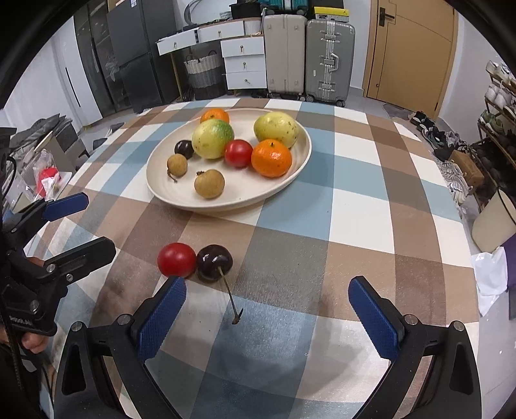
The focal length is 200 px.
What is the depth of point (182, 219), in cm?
21.7
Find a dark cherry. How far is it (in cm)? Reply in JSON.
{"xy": [214, 262], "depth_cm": 16.2}
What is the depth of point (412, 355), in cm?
4.3
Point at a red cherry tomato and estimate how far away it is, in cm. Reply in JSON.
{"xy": [176, 259], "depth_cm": 15.5}
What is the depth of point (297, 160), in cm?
25.1
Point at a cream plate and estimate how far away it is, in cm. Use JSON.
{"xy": [290, 180], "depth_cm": 20.0}
